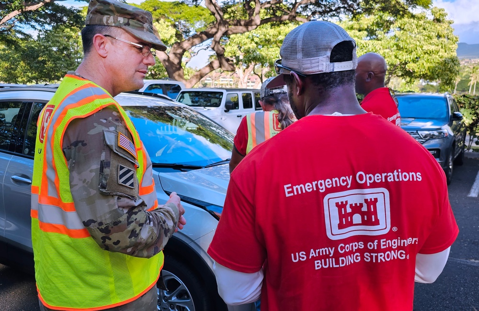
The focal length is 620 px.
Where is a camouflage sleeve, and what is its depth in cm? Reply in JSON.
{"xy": [112, 189], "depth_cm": 150.1}
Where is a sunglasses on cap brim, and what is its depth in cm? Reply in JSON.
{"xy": [284, 69], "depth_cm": 149.5}
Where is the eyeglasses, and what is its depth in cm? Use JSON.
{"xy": [139, 46], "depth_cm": 168.8}
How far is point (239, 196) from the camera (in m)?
1.382
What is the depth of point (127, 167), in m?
1.536
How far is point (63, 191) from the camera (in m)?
1.548
